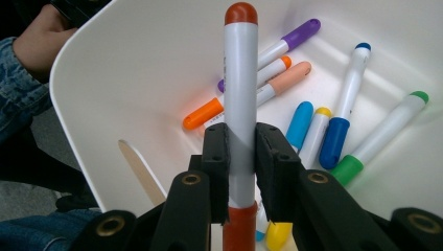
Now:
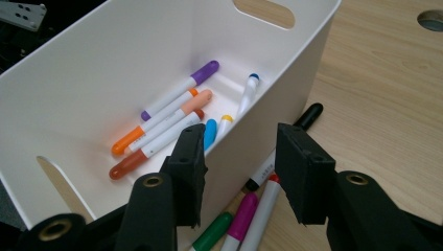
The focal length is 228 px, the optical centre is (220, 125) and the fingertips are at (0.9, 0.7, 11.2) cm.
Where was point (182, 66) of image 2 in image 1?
[272, 25]
